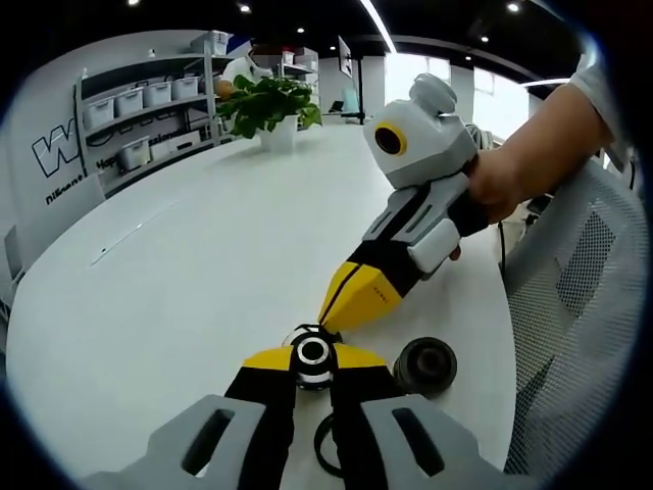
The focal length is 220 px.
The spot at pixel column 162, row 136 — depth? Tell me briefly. 1.824 m, roughly.
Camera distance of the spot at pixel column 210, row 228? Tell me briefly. 0.285 m, roughly.
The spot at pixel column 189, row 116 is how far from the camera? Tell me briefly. 1.977 m or so.
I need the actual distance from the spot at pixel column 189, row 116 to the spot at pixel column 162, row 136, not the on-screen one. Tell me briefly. About 0.425 m, straight-line.
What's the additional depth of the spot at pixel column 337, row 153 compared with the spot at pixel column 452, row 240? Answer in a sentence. The spot at pixel column 337, row 153 sits 0.512 m further back.
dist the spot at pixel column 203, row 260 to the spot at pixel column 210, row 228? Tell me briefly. Around 0.079 m, point to point.
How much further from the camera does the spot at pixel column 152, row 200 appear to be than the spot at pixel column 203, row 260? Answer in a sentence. I'd say 0.195 m.
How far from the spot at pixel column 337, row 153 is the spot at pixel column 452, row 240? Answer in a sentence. I'd say 0.588 m.
